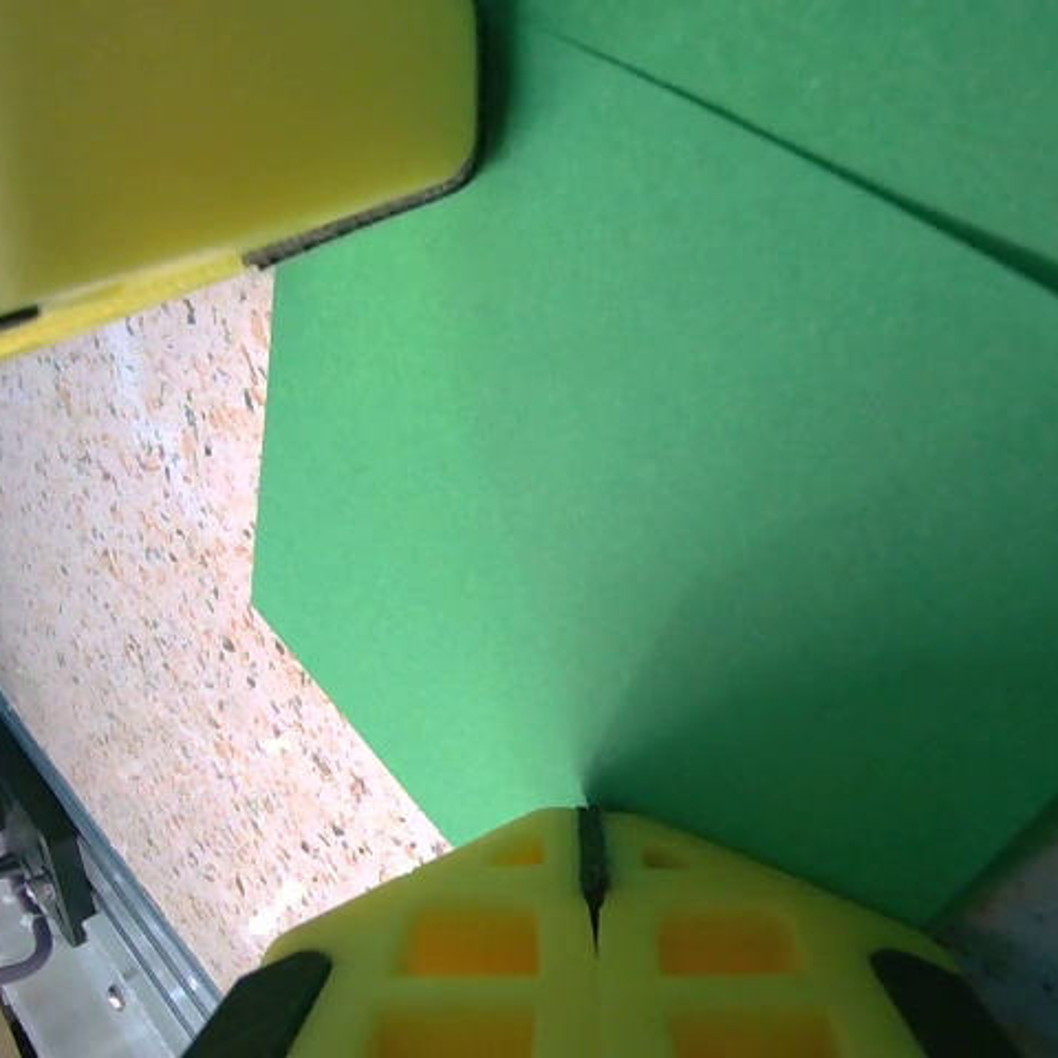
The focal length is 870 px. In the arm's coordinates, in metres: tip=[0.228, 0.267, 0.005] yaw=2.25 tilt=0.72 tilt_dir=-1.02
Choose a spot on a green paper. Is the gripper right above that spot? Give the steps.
Green paper: at (704, 501)
Where the gripper would land: (608, 851)
Gap right in the image ≈ 0.012 m
Gap up in the image ≈ 0.043 m
Image right, in the arm's axes = (cos(yaw), sin(yaw)) = (cos(2.25), sin(2.25)) = (-0.628, 0.778)
Image up, in the arm's axes = (-sin(yaw), cos(yaw)) = (-0.778, -0.628)
Move = gap right × image right + gap up × image up = 0.012 × (-0.628, 0.778) + 0.043 × (-0.778, -0.628) = (-0.041, -0.018) m
New position = tip + move = (0.228, 0.267) + (-0.041, -0.018) = (0.187, 0.249) m
Length of the move = √((-0.041)² + (-0.018)²) = 0.045 m
Lined up (within 0.02 m)? 0.045 ≥ 0.02, so no
